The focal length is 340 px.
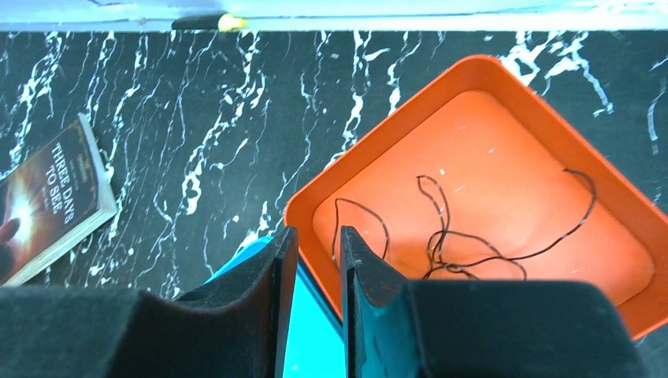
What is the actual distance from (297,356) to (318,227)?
11.0cm

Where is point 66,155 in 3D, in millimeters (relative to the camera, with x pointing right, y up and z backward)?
(-326, 45, -410)

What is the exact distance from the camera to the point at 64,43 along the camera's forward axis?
1.511 feet

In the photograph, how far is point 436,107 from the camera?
27.1 cm

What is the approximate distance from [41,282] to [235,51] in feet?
1.18

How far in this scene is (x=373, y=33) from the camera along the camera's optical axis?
0.31m

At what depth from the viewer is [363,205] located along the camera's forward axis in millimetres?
287

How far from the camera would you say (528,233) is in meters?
0.24

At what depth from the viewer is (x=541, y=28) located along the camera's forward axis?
0.27 meters

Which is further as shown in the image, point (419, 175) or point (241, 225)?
point (241, 225)

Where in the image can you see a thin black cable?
(443, 232)

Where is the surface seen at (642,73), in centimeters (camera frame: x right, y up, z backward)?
(21.7, 8.4, -23.9)

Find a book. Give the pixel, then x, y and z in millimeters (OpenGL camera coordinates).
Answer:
[55, 197], at (-333, -6, -403)

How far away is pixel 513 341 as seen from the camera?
31 mm

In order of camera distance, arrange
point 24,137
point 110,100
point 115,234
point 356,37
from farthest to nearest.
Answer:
point 24,137 → point 110,100 → point 115,234 → point 356,37

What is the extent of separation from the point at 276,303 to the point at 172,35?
406 millimetres

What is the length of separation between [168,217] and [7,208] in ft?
0.83

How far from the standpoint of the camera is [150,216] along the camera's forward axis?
0.37m

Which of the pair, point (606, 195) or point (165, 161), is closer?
point (606, 195)

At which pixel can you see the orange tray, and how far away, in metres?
[472, 72], 0.240 metres
